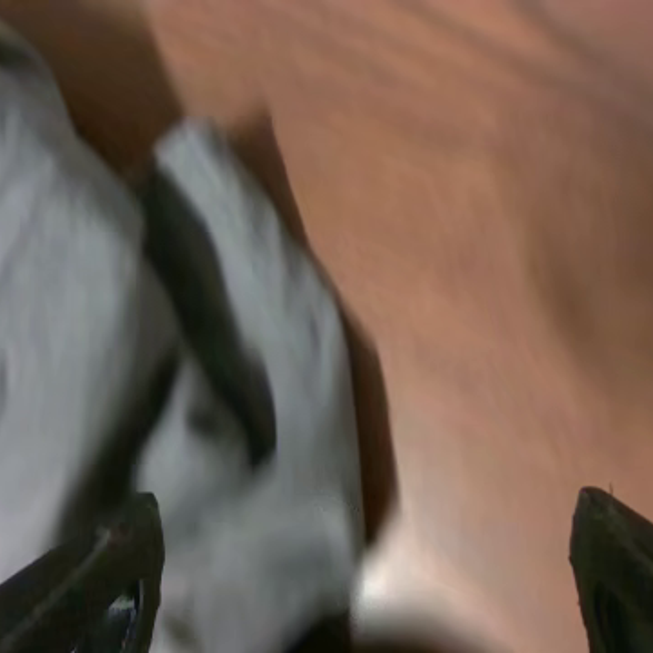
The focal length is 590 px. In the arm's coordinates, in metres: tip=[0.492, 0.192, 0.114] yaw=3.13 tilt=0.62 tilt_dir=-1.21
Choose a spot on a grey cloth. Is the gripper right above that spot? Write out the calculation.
Grey cloth: at (51, 298)
Spot straight below the gripper: (450, 469)
Error right in the picture ≈ -0.136 m
Error up in the picture ≈ 0.059 m
Picture right, in the arm's axes = (cos(yaw), sin(yaw)) = (cos(3.13), sin(3.13)) = (-1.000, 0.012)
Picture up, in the arm's axes = (-sin(yaw), cos(yaw)) = (-0.012, -1.000)
Move = error right · picture right + error up · picture up = -0.136 · (-1.000, 0.012) + 0.059 · (-0.012, -1.000) = (0.135, -0.061) m
Goal = tip + move = (0.492, 0.192) + (0.135, -0.061) = (0.627, 0.131) m
Length of the move = √(0.135² + (-0.061)²) = 0.148 m
Lined up (within 0.02 m)? 0.148 ≥ 0.02, so no
